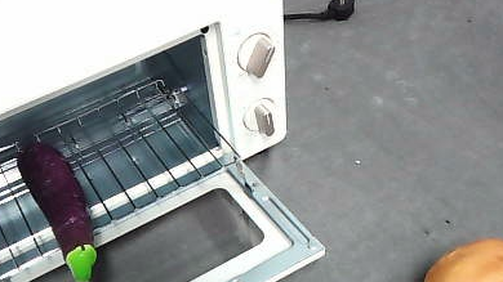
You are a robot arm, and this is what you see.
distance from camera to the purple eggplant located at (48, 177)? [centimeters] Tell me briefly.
Seen from the camera, the purple eggplant located at (48, 177) lies at a depth of 53.1cm.

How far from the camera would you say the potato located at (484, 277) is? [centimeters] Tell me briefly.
The potato located at (484, 277) lies at roughly 46.2cm from the camera.

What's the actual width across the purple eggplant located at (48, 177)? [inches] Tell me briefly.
The estimated width of the purple eggplant located at (48, 177) is 1.5in.

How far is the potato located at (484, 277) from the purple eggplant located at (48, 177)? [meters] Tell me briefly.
The distance from the potato located at (484, 277) to the purple eggplant located at (48, 177) is 0.376m.

